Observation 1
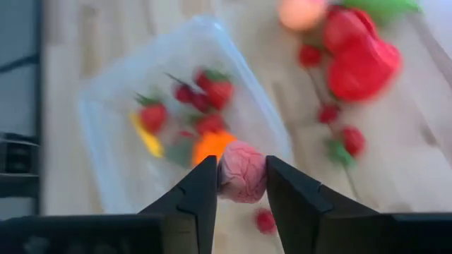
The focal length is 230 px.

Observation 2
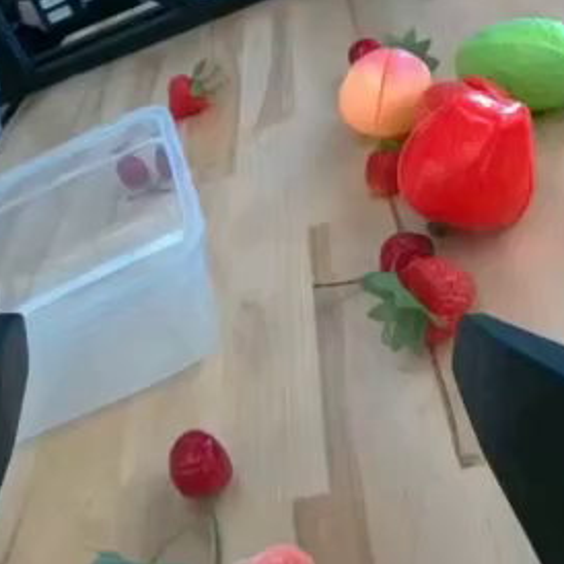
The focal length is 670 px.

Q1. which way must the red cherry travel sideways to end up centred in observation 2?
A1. right

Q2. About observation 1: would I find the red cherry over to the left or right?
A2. right

